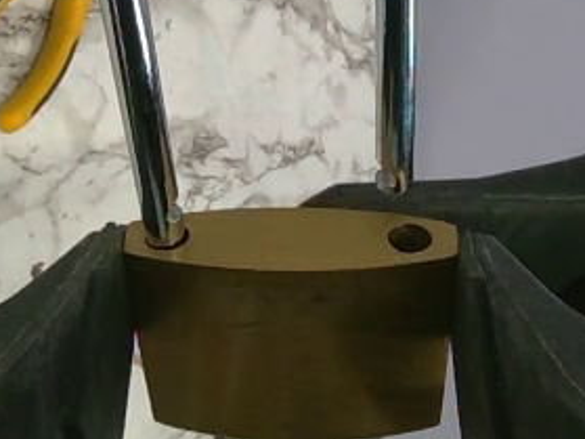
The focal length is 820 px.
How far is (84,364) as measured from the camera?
4.28 inches

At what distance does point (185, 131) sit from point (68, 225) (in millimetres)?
104

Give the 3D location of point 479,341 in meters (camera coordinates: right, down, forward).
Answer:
(0.025, 0.016, 0.112)

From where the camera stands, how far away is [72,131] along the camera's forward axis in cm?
41.6

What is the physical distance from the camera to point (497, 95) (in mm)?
774

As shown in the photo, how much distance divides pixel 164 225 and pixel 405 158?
0.134ft

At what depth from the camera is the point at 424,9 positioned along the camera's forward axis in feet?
2.638

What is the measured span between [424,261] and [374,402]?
0.026 metres

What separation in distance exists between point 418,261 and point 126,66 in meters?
0.055

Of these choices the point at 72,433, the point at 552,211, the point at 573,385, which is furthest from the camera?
the point at 552,211

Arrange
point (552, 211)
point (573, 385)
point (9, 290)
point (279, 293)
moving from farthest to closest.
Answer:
point (9, 290) > point (552, 211) > point (279, 293) > point (573, 385)

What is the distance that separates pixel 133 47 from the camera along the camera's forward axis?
118 millimetres

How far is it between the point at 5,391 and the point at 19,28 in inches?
12.73

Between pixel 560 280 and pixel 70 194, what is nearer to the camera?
pixel 560 280

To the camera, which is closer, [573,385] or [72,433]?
[573,385]

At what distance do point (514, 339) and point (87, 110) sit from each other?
1.184 feet

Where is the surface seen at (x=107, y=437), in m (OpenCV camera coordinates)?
(-0.026, 0.031, 0.123)

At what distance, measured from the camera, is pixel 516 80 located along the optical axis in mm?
764

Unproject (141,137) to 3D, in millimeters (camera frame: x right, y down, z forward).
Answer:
(-23, -13, 127)

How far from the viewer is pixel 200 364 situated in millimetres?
141

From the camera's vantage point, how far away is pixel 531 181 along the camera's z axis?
196 mm

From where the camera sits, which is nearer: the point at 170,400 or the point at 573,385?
the point at 573,385

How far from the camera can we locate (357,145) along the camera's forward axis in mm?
726
